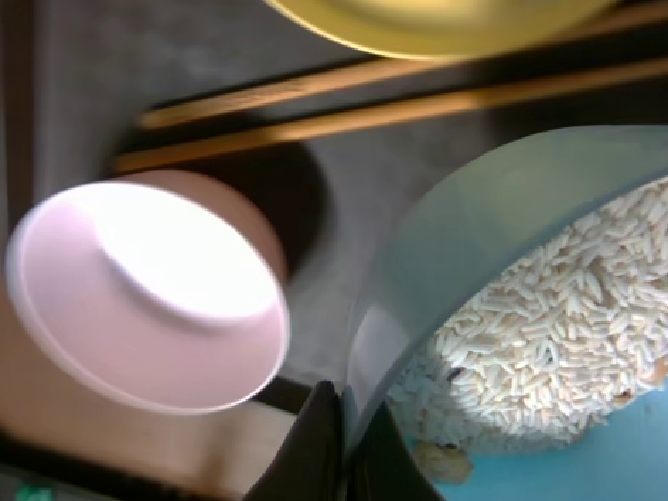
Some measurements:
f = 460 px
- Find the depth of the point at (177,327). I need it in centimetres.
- 25.3 centimetres.
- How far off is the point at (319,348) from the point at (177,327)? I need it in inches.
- 3.1 inches.
